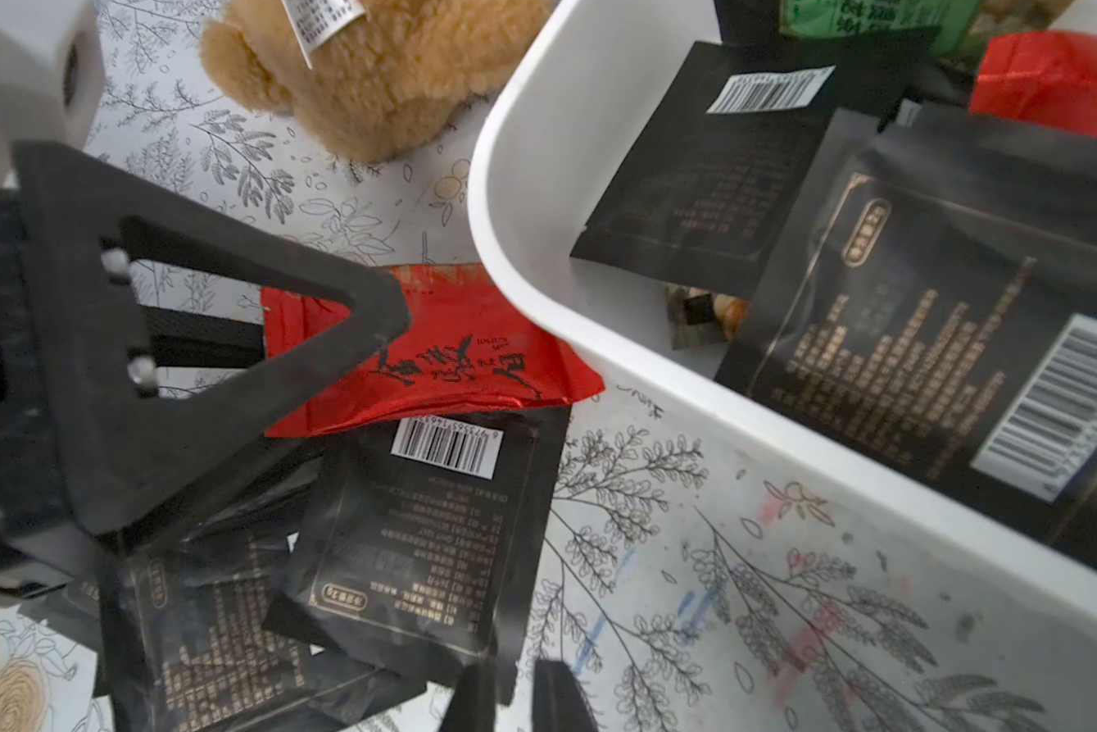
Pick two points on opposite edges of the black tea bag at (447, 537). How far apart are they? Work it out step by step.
True size ~ 7.7 cm
Opposite edges: (308, 508), (539, 556)
Apparent size = sqrt((539 - 308)**2 + (556 - 508)**2) = 236 px
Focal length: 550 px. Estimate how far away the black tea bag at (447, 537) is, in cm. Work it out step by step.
Distance from the camera = focal length * true size / apparent size = 550 * 7.7 / 236 = 17.9 cm
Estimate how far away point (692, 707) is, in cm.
14.8
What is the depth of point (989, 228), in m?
0.118
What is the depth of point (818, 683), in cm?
14.1
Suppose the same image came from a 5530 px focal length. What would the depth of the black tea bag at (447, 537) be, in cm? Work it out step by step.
Distance from the camera = focal length * true size / apparent size = 5530 * 7.7 / 236 = 180.4 cm
